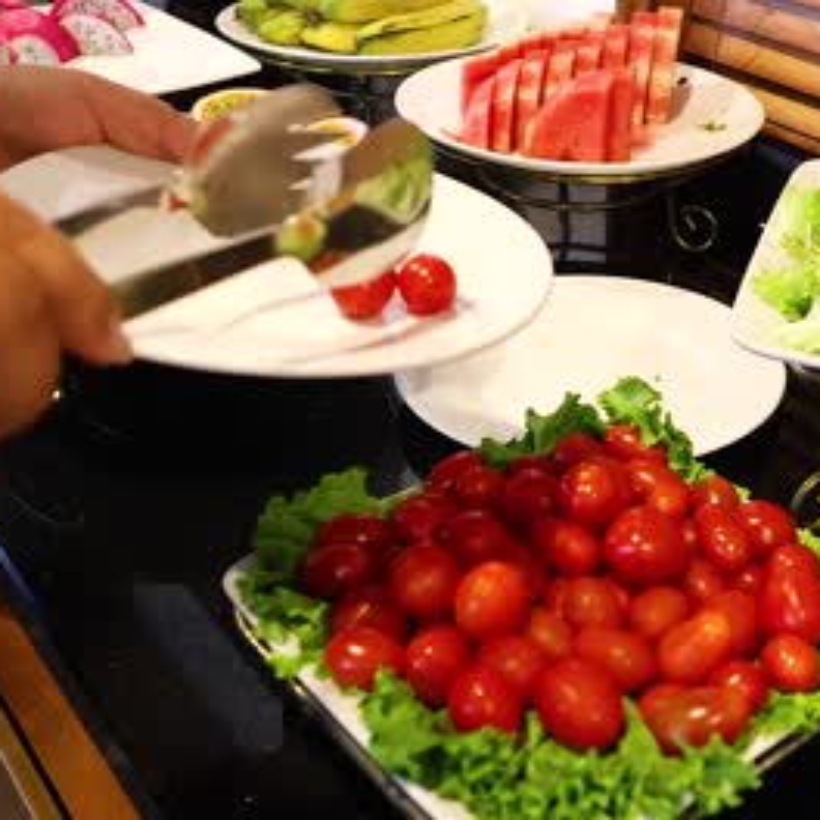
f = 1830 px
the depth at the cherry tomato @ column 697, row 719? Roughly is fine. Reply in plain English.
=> The z-distance from the camera to the cherry tomato @ column 697, row 719 is 68 cm.
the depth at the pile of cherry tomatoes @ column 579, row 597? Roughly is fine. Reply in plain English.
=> The z-distance from the camera to the pile of cherry tomatoes @ column 579, row 597 is 73 cm.
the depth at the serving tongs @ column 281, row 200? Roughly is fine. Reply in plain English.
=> The z-distance from the camera to the serving tongs @ column 281, row 200 is 66 cm.
